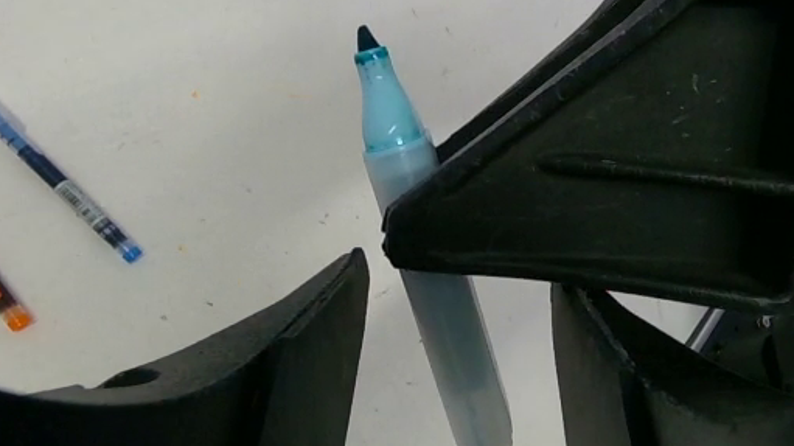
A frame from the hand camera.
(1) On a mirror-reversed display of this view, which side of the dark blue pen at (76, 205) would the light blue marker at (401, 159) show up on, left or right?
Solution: Left
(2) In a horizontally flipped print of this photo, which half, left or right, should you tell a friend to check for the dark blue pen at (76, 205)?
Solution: Right
